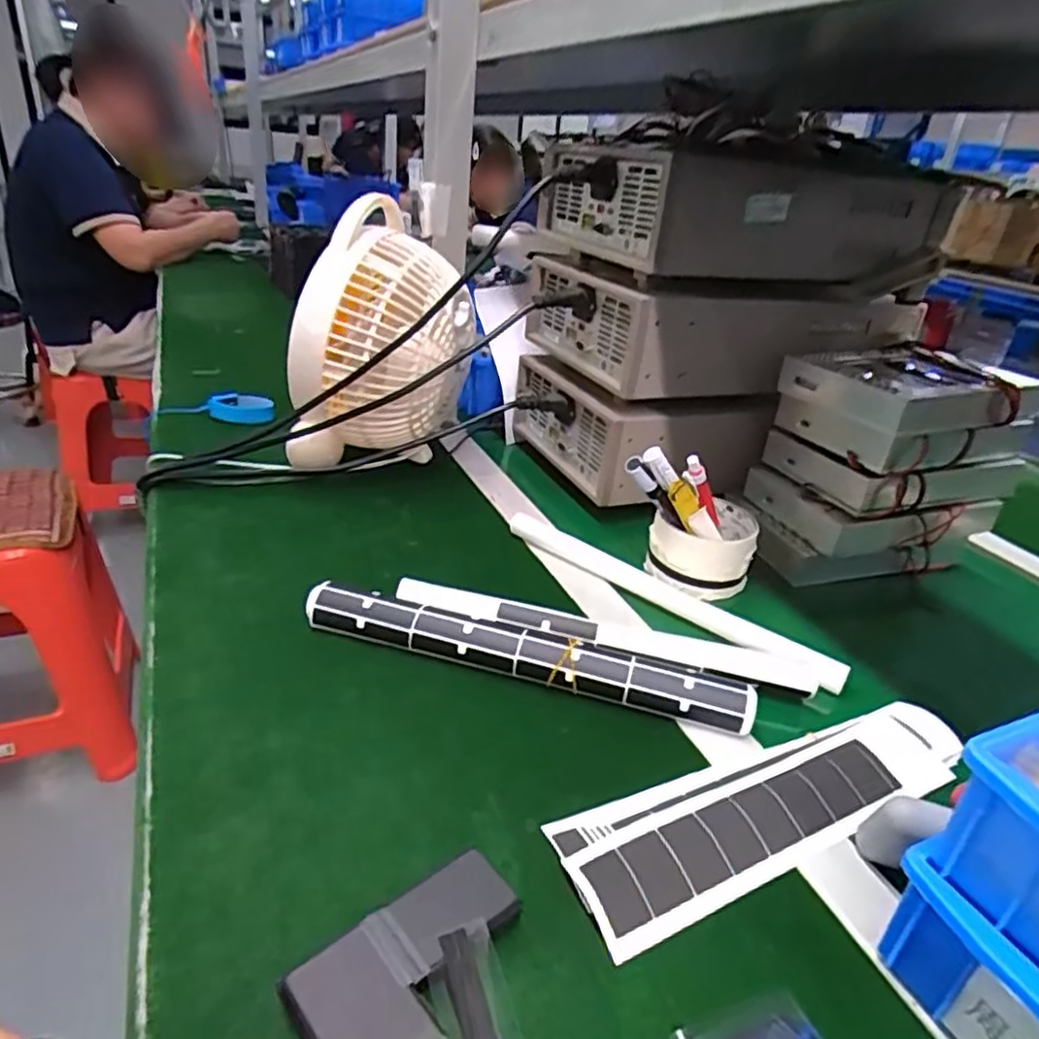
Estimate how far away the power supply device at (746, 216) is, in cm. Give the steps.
Opposite edges: (542, 200), (941, 240)
Real size: about 38.9 cm
Apparent size = sqrt((941 - 542)^2 + (240 - 200)^2) = 401 px
Focal length: about 700 px
Depth = focal length * real size / apparent size = 700 * 38.9 / 401 = 67.9 cm
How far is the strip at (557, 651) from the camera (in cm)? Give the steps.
Opposite edges: (308, 597), (756, 710)
Real size: about 30.6 cm
Apparent size = sqrt((756 - 308)^2 + (710 - 597)^2) = 462 px
Depth = focal length * real size / apparent size = 700 * 30.6 / 462 = 46.4 cm
